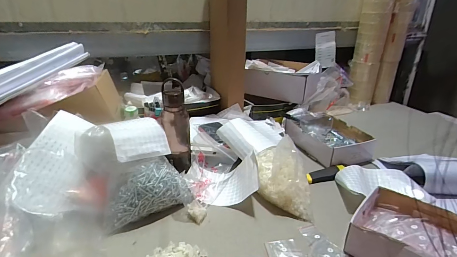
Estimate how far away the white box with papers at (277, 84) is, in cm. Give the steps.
Edge pixels: (244, 72), (316, 86)
Actual size ≈ 29.0 cm
Size in pixels = √((316 − 244)² + (86 − 72)²) = 73 px
Focal length ≈ 270 px
Depth = focal length × actual size ÷ size in pixels = 270 × 29.0 ÷ 73 = 107.3 cm
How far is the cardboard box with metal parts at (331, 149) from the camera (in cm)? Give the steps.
Edge pixels: (292, 139), (375, 139)
Actual size ≈ 26.6 cm
Size in pixels = 375 − 292 = 83 px
Depth = focal length × actual size ÷ size in pixels = 270 × 26.6 ÷ 83 = 86.5 cm
